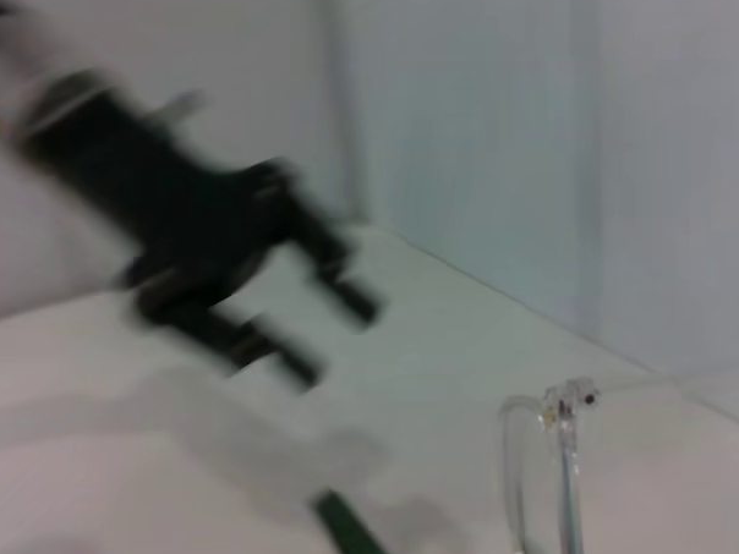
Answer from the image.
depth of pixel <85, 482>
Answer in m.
0.559 m
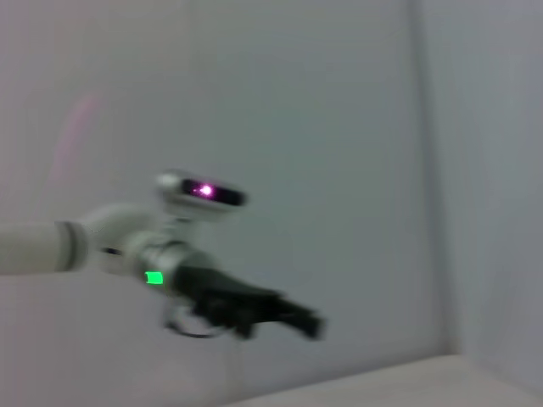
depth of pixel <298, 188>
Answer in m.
0.838 m
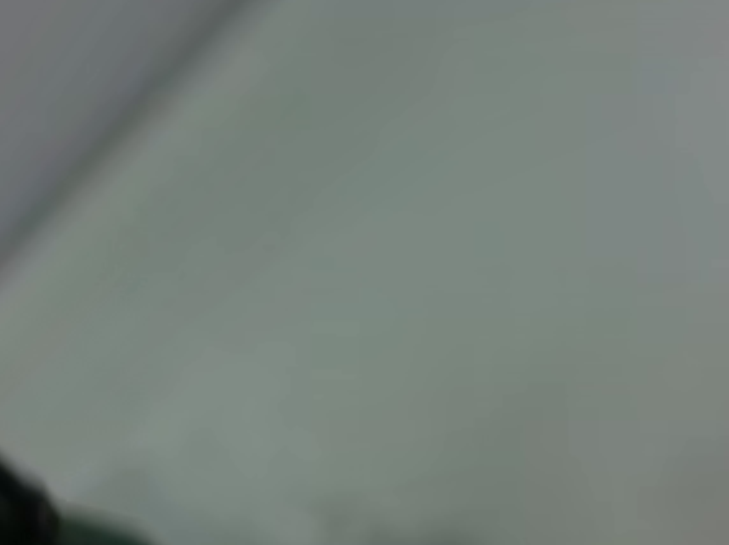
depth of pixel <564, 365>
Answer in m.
0.483 m
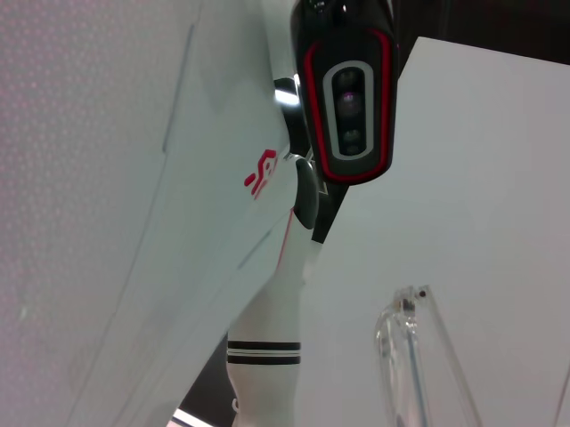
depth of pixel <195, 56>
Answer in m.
0.199 m
